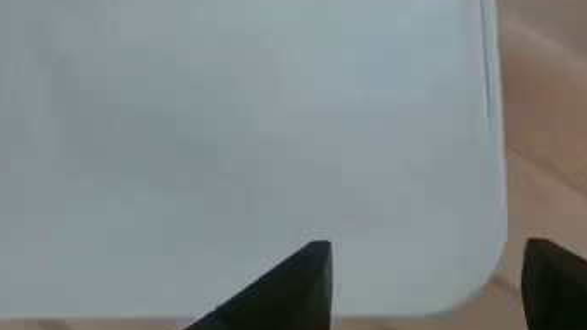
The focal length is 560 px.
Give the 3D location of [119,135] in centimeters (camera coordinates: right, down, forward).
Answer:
(-7.4, -1.3, 26.1)

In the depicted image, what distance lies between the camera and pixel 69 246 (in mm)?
274

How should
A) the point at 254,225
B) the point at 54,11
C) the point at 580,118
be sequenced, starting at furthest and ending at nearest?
the point at 54,11
the point at 254,225
the point at 580,118

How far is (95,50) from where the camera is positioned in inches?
10.30

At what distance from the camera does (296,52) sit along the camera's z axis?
231 millimetres

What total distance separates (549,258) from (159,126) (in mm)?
195

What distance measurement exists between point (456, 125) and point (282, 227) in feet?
0.273

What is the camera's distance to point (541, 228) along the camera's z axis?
0.675ft

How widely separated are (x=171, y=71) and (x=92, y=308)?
11.5cm

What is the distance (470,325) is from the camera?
217 mm

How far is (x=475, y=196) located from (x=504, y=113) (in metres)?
0.034

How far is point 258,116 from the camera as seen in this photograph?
239 mm

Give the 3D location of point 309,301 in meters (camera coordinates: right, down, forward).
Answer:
(0.003, 0.021, 0.085)

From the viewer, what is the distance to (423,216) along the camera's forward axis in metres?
0.219

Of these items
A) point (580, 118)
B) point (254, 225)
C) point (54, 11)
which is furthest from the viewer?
point (54, 11)

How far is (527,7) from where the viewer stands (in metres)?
0.203

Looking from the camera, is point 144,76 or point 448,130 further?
point 144,76

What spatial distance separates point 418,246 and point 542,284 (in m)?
0.134

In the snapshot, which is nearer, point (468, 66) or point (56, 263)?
point (468, 66)

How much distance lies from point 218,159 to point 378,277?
84mm

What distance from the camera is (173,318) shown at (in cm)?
25.9

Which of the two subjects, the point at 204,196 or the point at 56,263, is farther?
the point at 56,263

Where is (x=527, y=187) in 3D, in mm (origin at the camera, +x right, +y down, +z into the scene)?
(90, 9, 206)
